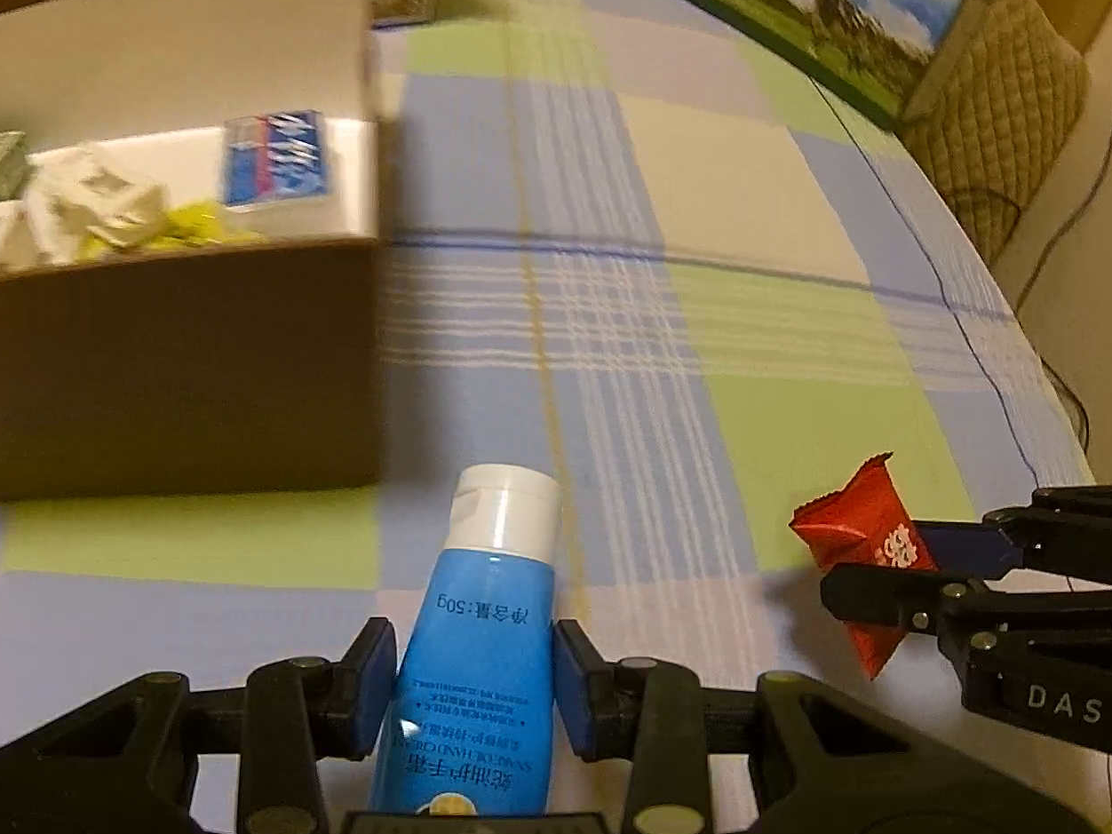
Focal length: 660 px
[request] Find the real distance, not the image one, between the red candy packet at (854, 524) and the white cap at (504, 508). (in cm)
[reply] 11.2 cm
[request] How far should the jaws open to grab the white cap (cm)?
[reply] 2.6 cm
